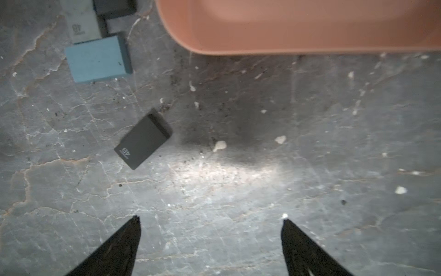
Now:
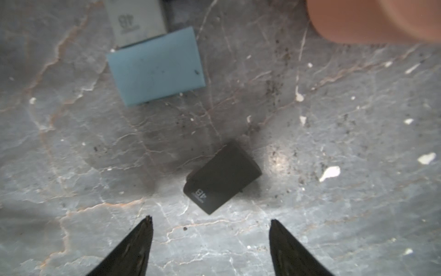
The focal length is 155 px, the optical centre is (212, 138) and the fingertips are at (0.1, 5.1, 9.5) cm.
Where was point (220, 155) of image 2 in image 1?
[140, 124]
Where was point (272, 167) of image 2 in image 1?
[179, 138]
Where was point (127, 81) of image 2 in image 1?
[77, 65]
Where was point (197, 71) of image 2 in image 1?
[120, 63]
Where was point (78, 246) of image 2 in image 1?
[36, 197]
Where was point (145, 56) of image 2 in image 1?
[88, 51]
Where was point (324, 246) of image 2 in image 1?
[224, 207]
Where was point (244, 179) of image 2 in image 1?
[157, 143]
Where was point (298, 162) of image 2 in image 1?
[197, 136]
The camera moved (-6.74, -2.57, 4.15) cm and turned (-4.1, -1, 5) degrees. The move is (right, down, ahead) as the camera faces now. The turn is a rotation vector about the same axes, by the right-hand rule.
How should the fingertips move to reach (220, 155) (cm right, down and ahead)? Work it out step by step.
Same point in image 1: (140, 124)
Lens distortion: small
Without the rotation = (140, 124) rotated by (4.1, 1, -5) degrees = (141, 119)
Parallax in x = 141 - 220 = -79 px
Pixels from centre = 141 - 212 = -71 px
Depth = (focal length × move right - pixels from centre × move ahead) / parallax = (155 × (-6.74) - (-71) × 4.15) / (-79) = (-1044.7 - (-294.65)) / (-79) = -750.05 / (-79) = 9.5 cm
Right of the camera = (x - centre x) × depth / focal length = (220 - 212) × 9.5 / 155 = 0.5 cm
Down from the camera = (y - centre y) × depth / focal length = (155 - 138) × 9.5 / 155 = 1.0 cm
From the fingertips = (right, down, depth) - fingertips = (0.5, 1.0, 9.5) - (0.1, 5.1, 9.5) = (0.4, -4.1, 0.0) cm
Between the fingers? no
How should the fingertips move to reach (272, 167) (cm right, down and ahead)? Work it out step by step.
Same point in image 1: (179, 138)
Lens distortion: small
Without the rotation = (179, 138) rotated by (4.1, 1, -5) degrees = (181, 130)
Parallax in x = 181 - 272 = -91 px
Pixels from centre = 181 - 212 = -31 px
Depth = (focal length × move right - pixels from centre × move ahead) / parallax = (155 × (-6.74) - (-31) × 4.15) / (-91) = (-1044.7 - (-128.65)) / (-91) = -916.05 / (-91) = 10.1 cm
Right of the camera = (x - centre x) × depth / focal length = (272 - 212) × 10.1 / 155 = 3.9 cm
Down from the camera = (y - centre y) × depth / focal length = (167 - 138) × 10.1 / 155 = 1.9 cm
From the fingertips = (right, down, depth) - fingertips = (3.9, 1.9, 10.1) - (0.1, 5.1, 9.5) = (3.8, -3.2, 0.6) cm
Between the fingers? no
